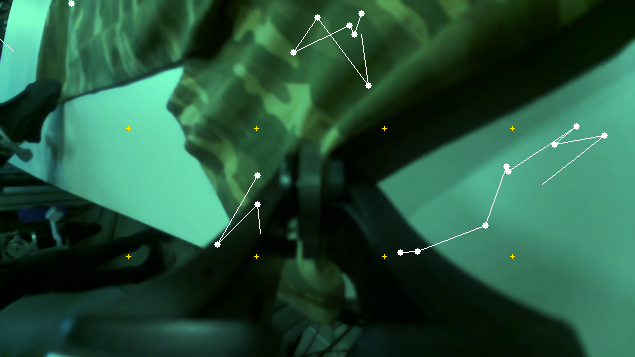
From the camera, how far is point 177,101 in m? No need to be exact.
About 0.18 m
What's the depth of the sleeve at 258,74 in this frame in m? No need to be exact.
About 0.14 m
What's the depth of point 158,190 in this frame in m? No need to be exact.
About 0.21 m
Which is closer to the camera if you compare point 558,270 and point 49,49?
Point 558,270
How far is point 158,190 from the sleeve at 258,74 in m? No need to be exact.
About 0.13 m
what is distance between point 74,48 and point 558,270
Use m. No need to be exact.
About 0.43 m
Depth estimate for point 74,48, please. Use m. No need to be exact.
About 0.29 m
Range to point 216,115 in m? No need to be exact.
About 0.15 m
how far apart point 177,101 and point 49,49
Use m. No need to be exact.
About 0.32 m
